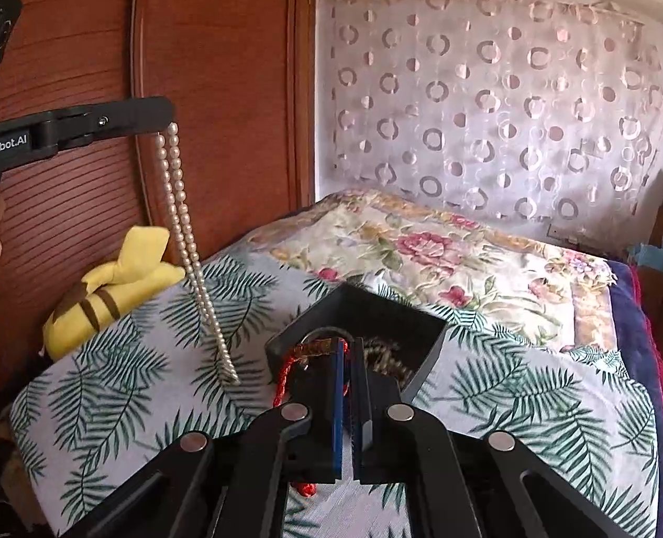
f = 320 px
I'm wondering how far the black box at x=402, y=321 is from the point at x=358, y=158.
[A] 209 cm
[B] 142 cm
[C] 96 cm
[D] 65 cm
[A] 209 cm
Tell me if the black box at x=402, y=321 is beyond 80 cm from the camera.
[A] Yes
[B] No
[B] No
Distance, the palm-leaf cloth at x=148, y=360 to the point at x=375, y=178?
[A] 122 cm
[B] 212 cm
[B] 212 cm
